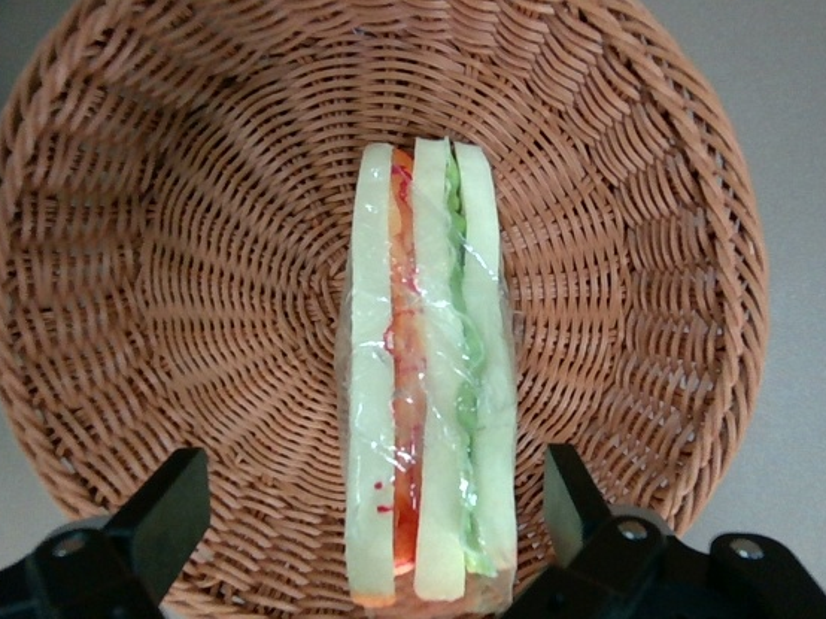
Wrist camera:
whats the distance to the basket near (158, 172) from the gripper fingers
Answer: 17.3 centimetres, roughly.
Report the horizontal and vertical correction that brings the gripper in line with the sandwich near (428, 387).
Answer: You'd go 0.3 centimetres to the right and 1.8 centimetres up.
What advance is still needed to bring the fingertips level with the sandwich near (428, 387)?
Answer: Close to 0.6 centimetres.
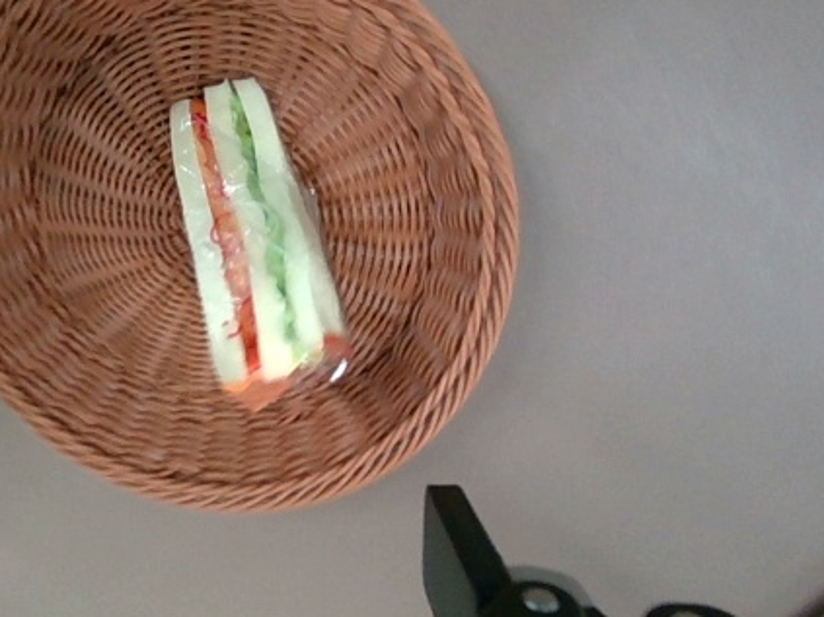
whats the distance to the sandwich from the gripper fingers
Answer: 16.2 centimetres, roughly.
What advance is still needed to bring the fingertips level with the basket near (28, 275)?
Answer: Close to 26.4 centimetres.
